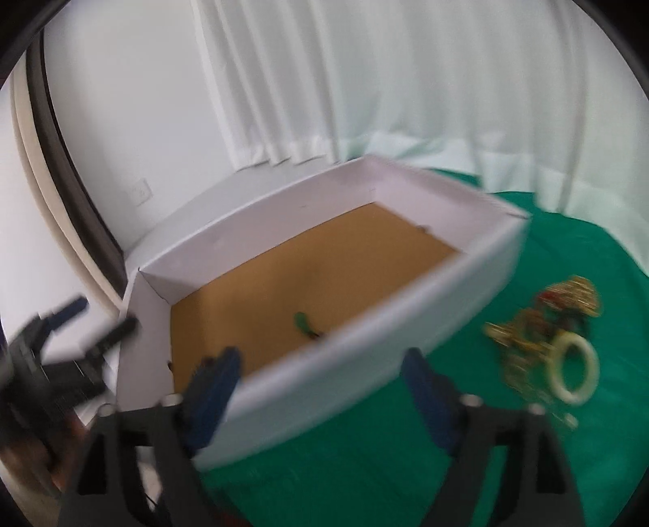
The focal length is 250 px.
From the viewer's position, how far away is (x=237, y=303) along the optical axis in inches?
14.18

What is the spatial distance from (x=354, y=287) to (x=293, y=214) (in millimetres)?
167

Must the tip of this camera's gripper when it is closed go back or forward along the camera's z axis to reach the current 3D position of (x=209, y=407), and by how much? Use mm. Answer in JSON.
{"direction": "back", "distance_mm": 56}

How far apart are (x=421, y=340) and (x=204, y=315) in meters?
0.301

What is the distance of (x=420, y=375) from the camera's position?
0.290 feet

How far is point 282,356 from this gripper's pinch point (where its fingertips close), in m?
0.160

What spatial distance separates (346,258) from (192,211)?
695 mm

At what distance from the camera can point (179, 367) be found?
0.289 m

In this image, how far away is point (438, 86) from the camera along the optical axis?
1.252 ft

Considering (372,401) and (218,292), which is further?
(218,292)

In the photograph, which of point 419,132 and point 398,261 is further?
point 419,132

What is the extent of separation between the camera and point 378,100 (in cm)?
51.8

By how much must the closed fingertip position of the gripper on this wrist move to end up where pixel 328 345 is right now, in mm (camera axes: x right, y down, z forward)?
(5, 7, 35)

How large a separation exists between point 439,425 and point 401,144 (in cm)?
64.3

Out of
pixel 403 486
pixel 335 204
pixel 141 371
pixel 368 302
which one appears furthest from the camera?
pixel 335 204

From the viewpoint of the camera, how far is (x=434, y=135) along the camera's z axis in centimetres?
47.6

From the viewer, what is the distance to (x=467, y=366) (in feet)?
0.688

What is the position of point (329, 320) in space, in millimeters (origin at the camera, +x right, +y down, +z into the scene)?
(13, 48, 298)

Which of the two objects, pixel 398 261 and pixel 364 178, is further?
pixel 364 178

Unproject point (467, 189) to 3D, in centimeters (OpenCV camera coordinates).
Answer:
(19.0, -11.6, 26.9)

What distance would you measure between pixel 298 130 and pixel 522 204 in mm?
690

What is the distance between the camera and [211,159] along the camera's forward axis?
866 millimetres

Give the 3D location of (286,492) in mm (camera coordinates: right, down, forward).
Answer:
(-29, 188, 163)

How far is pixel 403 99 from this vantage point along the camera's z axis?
46.4 centimetres

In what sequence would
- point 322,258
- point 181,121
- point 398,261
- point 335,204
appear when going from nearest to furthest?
point 398,261 → point 322,258 → point 335,204 → point 181,121

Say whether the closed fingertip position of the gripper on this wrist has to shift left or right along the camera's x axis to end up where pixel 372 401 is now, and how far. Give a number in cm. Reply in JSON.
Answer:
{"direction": "right", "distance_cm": 5.0}

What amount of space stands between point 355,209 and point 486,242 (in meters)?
0.303
